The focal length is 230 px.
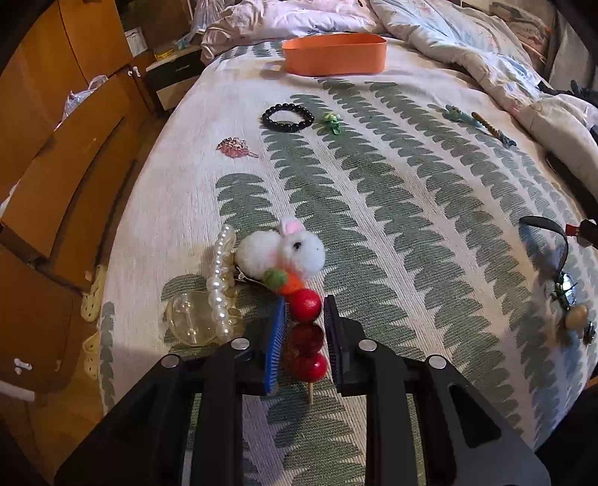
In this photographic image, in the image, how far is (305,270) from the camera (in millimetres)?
136

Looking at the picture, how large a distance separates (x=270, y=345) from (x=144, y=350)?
0.134 metres

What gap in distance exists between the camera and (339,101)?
29.5cm

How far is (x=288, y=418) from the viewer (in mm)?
109

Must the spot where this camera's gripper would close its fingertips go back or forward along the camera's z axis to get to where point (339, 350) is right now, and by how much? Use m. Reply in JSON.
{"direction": "back", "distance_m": 0.056}

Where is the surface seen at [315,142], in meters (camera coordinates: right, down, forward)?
(0.016, -0.110, 0.236)

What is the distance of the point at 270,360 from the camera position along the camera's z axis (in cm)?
7.0

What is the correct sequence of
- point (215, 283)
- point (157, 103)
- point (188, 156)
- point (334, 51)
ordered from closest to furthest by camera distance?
point (215, 283)
point (188, 156)
point (334, 51)
point (157, 103)

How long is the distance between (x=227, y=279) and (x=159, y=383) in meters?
0.085

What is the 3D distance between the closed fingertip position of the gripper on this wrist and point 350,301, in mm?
39

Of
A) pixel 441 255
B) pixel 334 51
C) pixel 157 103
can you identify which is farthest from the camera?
pixel 157 103

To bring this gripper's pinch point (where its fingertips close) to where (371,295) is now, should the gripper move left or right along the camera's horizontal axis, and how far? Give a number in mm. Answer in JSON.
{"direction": "right", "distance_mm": 49}

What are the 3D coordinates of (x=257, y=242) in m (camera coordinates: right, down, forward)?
(-0.026, -0.001, 0.140)

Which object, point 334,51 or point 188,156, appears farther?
point 334,51

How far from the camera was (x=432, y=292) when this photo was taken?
0.476 ft

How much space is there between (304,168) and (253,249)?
0.374 feet

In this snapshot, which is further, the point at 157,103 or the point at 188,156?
the point at 157,103

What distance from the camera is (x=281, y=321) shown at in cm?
9.9

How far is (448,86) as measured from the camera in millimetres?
298

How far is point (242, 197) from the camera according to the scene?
0.650 feet

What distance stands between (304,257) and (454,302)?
116mm

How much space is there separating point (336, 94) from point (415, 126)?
0.139 meters

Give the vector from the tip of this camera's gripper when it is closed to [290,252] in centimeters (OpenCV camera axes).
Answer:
(-0.5, -2.9, 0.4)

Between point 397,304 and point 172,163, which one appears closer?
point 397,304

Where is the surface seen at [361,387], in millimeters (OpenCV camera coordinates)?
(20, 47, 63)

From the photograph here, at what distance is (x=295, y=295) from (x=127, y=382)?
6.53 inches

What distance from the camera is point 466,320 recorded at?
0.129 metres
